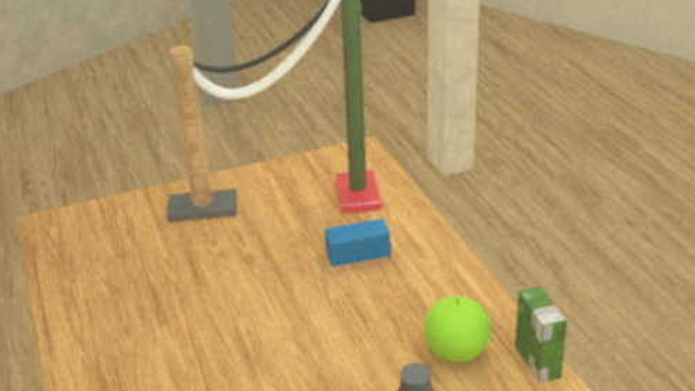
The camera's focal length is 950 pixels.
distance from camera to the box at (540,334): 103.2 cm
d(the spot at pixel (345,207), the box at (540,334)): 41.0 cm
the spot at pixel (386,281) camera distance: 122.9 cm
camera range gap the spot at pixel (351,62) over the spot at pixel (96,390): 18.1 cm
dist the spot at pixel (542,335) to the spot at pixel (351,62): 45.8 cm
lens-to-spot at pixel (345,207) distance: 135.6 cm
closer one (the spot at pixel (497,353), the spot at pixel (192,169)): the spot at pixel (497,353)
